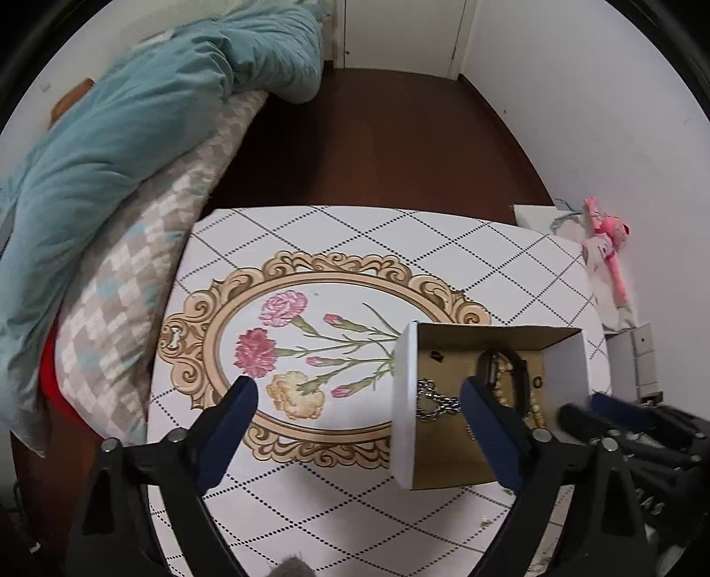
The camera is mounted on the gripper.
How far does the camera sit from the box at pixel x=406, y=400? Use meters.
0.17 m
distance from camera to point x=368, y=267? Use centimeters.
28 cm
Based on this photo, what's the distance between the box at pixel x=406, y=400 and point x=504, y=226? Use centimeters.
27 cm
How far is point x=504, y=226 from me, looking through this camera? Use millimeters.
313 mm
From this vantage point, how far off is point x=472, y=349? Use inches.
9 in
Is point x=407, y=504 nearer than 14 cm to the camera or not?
no
